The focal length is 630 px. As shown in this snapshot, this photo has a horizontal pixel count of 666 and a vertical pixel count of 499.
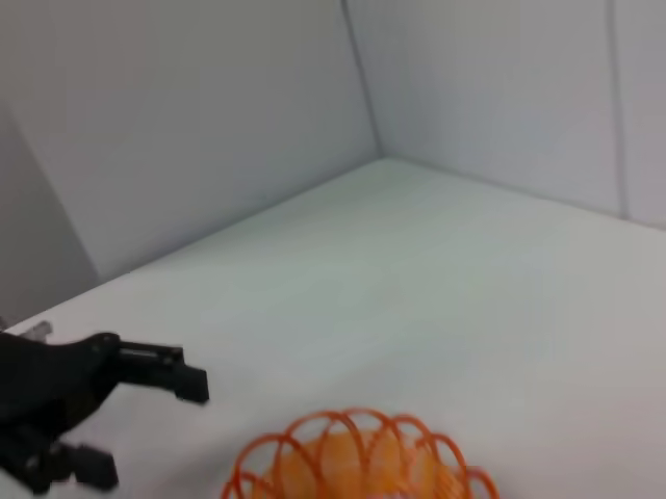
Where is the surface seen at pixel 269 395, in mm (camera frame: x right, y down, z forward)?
(-49, 101, 445)

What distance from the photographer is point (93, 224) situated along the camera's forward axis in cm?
72.2

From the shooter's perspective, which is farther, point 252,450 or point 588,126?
point 588,126

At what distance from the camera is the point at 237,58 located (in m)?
0.73

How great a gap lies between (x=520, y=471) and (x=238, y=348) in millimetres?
259

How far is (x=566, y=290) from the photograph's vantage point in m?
0.46

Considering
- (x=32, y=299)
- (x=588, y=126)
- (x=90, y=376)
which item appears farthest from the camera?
(x=32, y=299)

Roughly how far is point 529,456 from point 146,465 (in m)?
0.24

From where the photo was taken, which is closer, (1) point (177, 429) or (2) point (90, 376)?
(2) point (90, 376)

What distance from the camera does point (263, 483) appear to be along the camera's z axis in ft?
1.06

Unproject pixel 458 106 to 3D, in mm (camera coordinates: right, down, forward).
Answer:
(123, -151, 654)

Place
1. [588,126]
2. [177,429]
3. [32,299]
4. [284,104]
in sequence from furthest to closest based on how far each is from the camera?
[32,299], [284,104], [588,126], [177,429]

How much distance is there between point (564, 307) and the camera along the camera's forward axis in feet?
1.44

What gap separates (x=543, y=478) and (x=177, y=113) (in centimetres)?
56.4

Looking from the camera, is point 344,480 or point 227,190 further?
point 227,190

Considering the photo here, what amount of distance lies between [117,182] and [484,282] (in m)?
0.44

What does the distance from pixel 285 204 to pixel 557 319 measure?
17.18 inches

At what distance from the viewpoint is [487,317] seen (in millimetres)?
453

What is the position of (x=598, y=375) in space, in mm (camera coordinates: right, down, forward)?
(151, 72, 370)

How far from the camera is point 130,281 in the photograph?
2.332 ft

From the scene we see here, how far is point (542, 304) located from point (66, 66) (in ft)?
1.73

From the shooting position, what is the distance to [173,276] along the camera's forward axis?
69.1 cm

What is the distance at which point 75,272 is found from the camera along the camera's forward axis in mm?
1009
